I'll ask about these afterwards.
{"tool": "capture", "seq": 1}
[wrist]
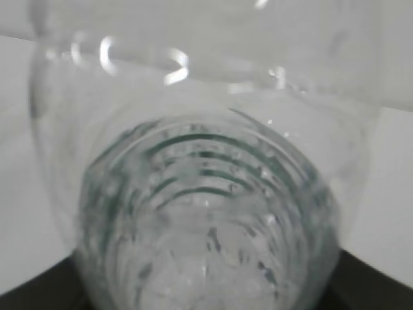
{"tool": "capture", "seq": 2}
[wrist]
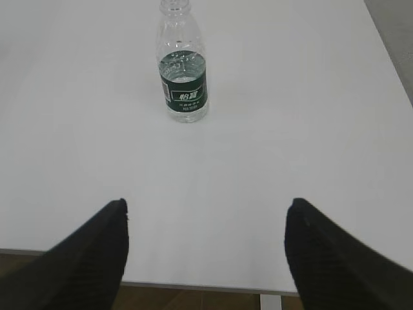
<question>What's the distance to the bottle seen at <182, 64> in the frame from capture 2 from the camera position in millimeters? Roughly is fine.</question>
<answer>Estimated at 370 mm.</answer>
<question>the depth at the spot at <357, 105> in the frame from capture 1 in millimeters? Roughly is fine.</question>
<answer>The depth is 427 mm.</answer>
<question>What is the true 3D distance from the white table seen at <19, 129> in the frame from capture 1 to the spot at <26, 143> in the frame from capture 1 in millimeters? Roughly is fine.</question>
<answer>Roughly 35 mm in a straight line.</answer>
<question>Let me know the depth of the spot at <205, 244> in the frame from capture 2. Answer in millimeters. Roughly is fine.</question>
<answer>Its depth is about 338 mm.</answer>
